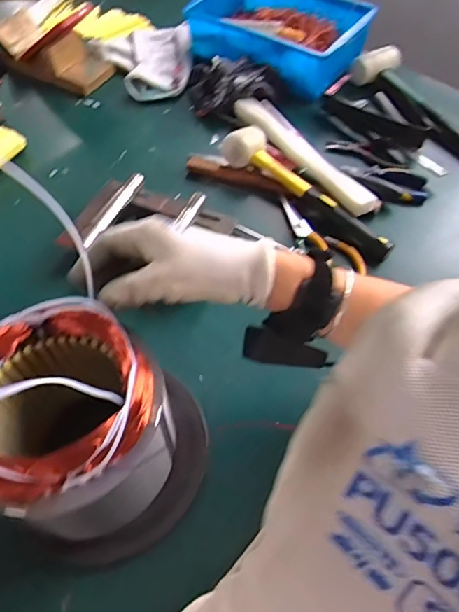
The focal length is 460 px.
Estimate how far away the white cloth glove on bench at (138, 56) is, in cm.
86.0
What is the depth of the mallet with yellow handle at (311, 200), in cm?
63.6
